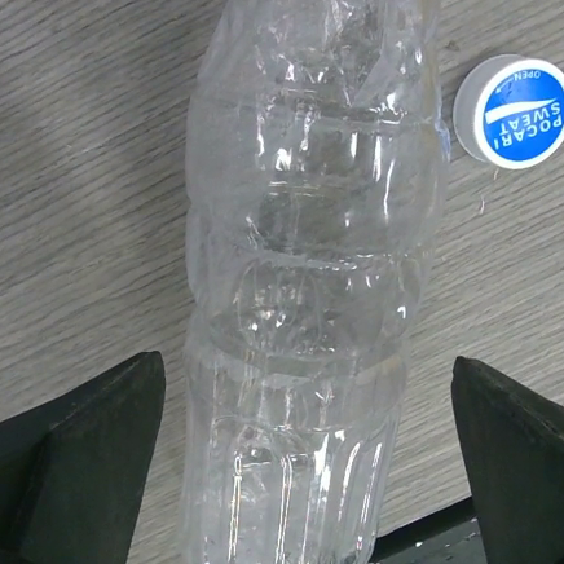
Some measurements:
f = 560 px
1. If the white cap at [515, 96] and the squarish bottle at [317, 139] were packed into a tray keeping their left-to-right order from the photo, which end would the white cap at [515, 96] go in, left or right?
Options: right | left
right
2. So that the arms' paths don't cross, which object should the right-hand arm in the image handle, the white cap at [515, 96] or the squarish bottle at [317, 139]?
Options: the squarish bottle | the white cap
the white cap
